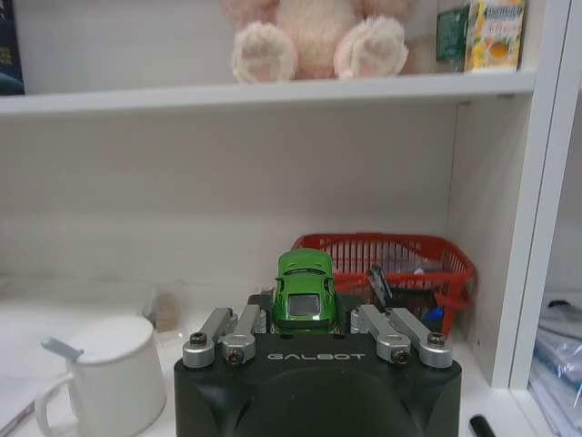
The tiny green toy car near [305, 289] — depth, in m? 0.184
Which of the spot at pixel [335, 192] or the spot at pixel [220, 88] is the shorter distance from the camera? spot at pixel [220, 88]
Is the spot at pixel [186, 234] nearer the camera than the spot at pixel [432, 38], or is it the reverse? spot at pixel [432, 38]
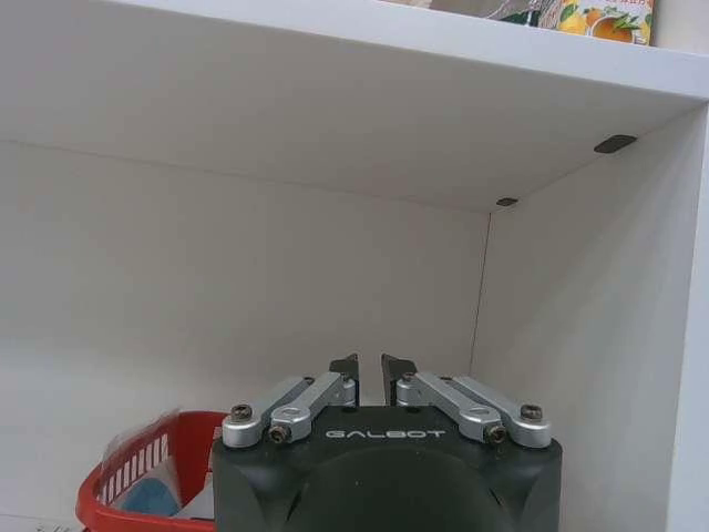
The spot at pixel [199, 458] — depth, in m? 0.353
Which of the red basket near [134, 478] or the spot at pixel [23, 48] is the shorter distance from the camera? spot at pixel [23, 48]
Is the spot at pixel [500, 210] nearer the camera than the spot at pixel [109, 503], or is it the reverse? spot at pixel [109, 503]
